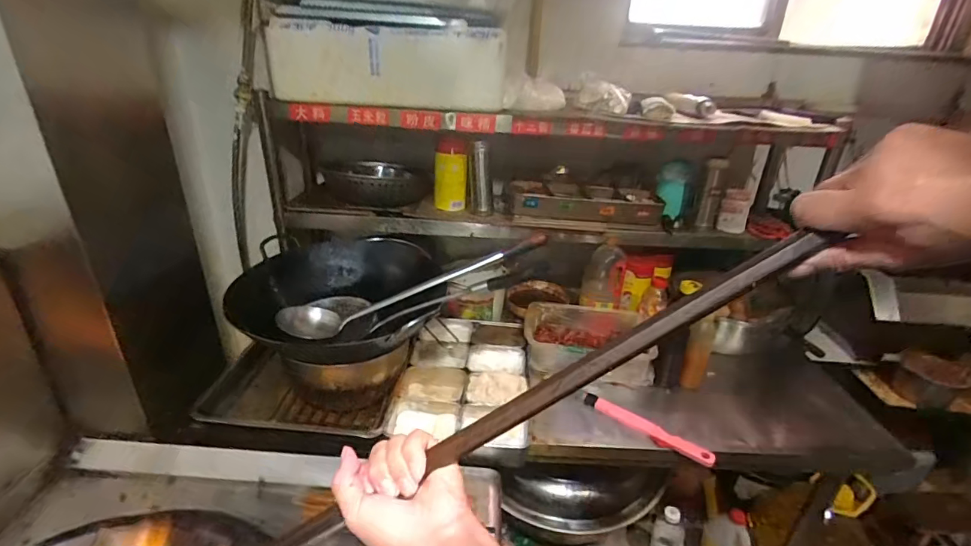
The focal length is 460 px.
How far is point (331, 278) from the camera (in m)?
0.875
